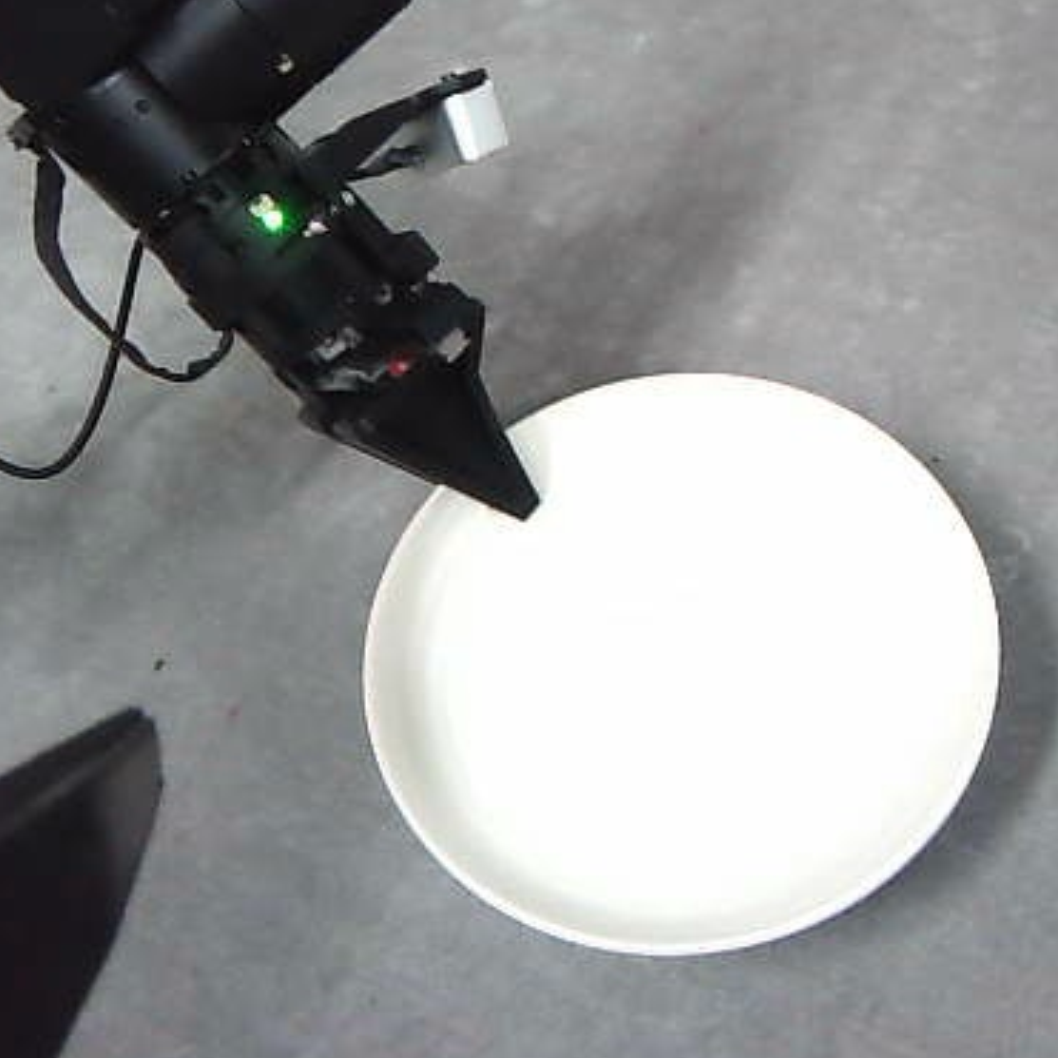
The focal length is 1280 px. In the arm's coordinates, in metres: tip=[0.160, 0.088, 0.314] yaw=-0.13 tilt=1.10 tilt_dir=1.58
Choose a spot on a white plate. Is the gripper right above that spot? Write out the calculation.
White plate: pixel (694, 671)
Where the gripper would land: below the picture
Offset right in the picture ≈ -0.045 m
Offset up in the picture ≈ 0.169 m
Picture right, in the arm's axes = (cos(yaw), sin(yaw)) = (cos(-0.13), sin(-0.13)) = (0.992, -0.130)
Picture up, in the arm's axes = (-sin(yaw), cos(yaw)) = (0.130, 0.992)
Move = offset right * picture right + offset up * picture up = -0.045 * (0.992, -0.130) + 0.169 * (0.130, 0.992) = (-0.023, 0.173) m
Goal = tip + move = (0.160, 0.088) + (-0.023, 0.173) = (0.137, 0.261) m
Length of the move = sqrt((-0.023)^2 + 0.173^2) = 0.175 m
Lined up (within 0.02 m)? 0.175 >= 0.02, so no
